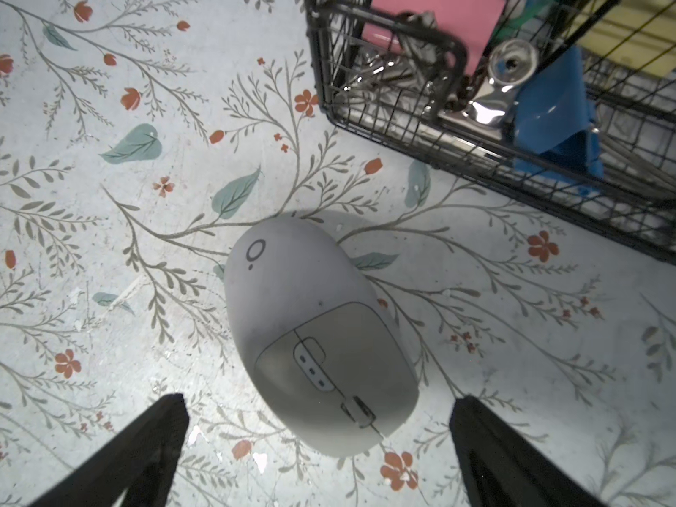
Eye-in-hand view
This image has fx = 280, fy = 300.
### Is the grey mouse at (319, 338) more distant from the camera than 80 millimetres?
Yes

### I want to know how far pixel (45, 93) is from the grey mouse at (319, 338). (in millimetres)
194 millimetres

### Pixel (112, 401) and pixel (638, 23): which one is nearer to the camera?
Pixel (638, 23)

